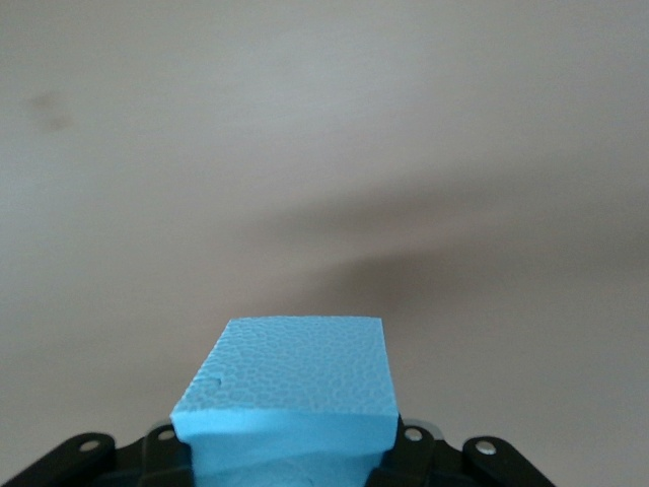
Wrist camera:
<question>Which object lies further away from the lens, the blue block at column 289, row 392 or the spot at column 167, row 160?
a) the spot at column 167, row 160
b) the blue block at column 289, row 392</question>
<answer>a</answer>
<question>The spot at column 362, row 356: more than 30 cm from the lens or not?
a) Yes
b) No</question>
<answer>b</answer>
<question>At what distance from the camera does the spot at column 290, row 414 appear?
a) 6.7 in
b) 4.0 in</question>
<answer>b</answer>
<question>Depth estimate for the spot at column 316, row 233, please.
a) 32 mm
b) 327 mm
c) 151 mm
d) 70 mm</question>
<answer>b</answer>
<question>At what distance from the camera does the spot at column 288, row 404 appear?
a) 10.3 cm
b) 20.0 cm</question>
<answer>a</answer>
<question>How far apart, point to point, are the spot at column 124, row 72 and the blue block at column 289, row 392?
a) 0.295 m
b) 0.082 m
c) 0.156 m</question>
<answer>a</answer>
